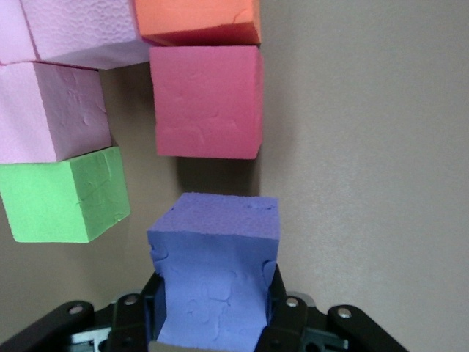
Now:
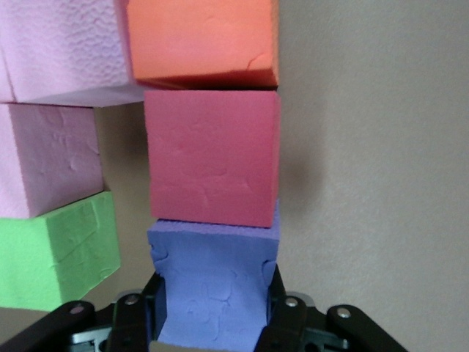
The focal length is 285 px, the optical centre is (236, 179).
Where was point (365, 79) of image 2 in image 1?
[334, 34]
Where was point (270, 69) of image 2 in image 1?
[252, 23]
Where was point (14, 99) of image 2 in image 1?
[37, 57]
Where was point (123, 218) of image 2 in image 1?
[131, 169]
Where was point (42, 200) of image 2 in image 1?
[65, 148]
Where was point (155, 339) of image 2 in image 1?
on the gripper
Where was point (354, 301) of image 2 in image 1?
[331, 228]
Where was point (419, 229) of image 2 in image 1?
[383, 163]
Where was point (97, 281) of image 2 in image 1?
[113, 222]
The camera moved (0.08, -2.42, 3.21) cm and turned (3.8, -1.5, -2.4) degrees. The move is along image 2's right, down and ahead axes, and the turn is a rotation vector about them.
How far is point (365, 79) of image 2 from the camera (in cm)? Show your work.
Match in image 1: (334, 34)
Lens distortion: small
With the camera's turn undone = (334, 34) rotated by (-3.8, 1.5, 2.4) degrees = (345, 60)
Shift in x = 345 - 365 = -20 px
Pixels from centre = 345 - 236 = 109 px
Depth = (focal length * move right - pixels from centre * move ahead) / shift = (285 * 0.08 - 109 * 3.21) / (-20) = (22.8 - 349.89) / (-20) = -327.09 / (-20) = 16.4 cm
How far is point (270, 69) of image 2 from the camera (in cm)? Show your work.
Match in image 1: (252, 23)
Lens distortion: small
With the camera's turn undone = (252, 23) rotated by (-3.8, 1.5, 2.4) degrees = (265, 47)
Shift in y = 47 - 69 = -22 px
Pixels from centre = 47 - 179 = -132 px
Depth = (focal length * move down - pixels from centre * move ahead) / shift = (285 * (-2.42) - (-132) * 3.21) / (-22) = (-689.7 - (-423.72)) / (-22) = -265.98 / (-22) = 12.1 cm
